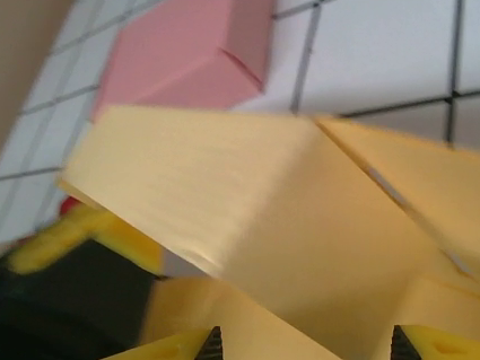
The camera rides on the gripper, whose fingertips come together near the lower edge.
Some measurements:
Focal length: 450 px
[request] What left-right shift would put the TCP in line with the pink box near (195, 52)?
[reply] Should be 0.070 metres to the left.
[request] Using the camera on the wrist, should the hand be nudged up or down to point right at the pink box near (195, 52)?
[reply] Shift up.
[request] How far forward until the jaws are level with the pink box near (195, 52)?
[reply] That'd be 0.236 metres.
